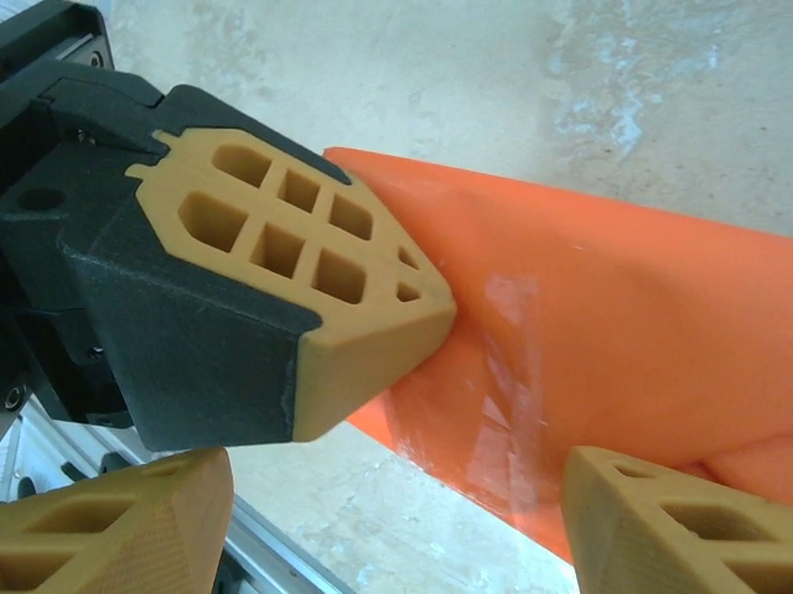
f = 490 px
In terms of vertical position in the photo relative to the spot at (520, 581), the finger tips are further up.
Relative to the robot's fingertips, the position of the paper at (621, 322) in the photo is higher.
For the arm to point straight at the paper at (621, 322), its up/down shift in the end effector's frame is 2.7 cm up.
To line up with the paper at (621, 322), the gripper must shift right.
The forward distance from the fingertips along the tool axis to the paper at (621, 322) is 1 centimetre.
